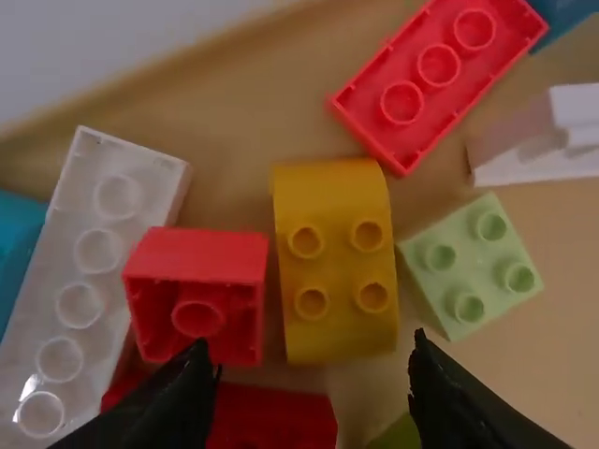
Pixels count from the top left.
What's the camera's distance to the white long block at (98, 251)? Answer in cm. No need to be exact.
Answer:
10 cm
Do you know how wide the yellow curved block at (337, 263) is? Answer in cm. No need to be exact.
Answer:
3 cm
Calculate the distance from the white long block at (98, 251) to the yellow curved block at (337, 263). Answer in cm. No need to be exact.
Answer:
7 cm
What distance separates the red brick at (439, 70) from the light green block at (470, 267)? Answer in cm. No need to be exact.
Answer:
6 cm
